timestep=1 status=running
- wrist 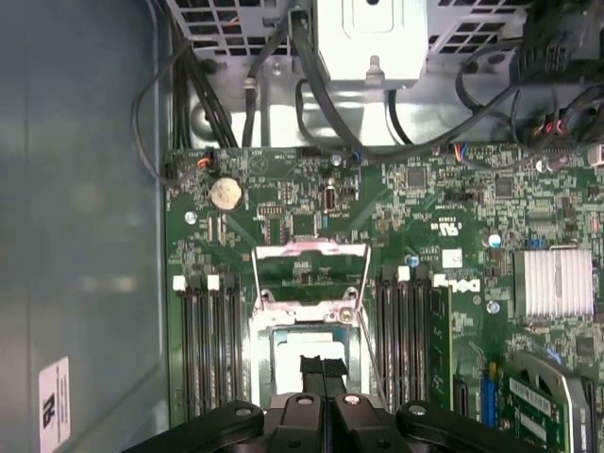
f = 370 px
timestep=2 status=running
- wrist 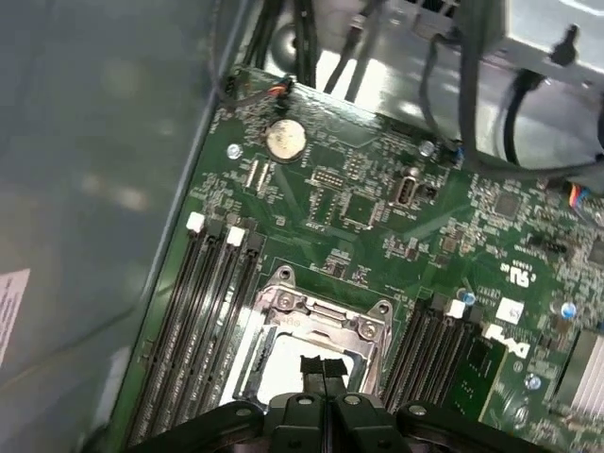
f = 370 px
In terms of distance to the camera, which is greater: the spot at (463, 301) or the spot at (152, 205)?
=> spot at (463, 301)
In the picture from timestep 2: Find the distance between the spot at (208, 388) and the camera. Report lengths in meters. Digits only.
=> 0.203
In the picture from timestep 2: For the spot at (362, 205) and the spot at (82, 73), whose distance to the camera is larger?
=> spot at (362, 205)
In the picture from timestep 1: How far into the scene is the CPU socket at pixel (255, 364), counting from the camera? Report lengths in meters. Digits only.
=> 0.241
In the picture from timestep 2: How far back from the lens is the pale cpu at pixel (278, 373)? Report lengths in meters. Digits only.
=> 0.195
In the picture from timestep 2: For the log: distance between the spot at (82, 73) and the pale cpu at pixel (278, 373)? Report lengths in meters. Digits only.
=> 0.160
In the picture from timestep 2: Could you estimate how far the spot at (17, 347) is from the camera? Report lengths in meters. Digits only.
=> 0.104
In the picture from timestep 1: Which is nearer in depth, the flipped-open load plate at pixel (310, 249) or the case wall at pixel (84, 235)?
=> case wall
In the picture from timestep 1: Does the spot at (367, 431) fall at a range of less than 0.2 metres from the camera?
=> Yes
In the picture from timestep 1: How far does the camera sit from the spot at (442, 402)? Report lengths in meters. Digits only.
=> 0.222
